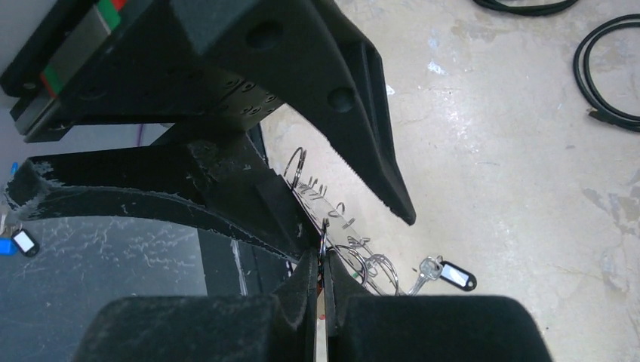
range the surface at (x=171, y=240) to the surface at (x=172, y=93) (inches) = 15
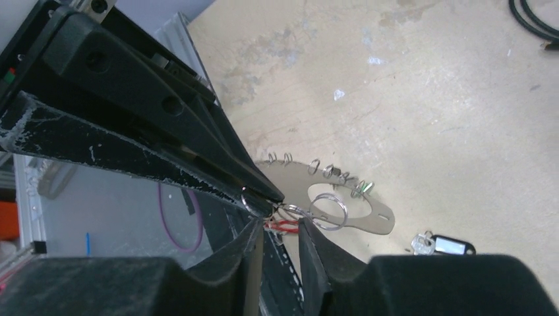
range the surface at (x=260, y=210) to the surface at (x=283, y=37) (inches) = 16
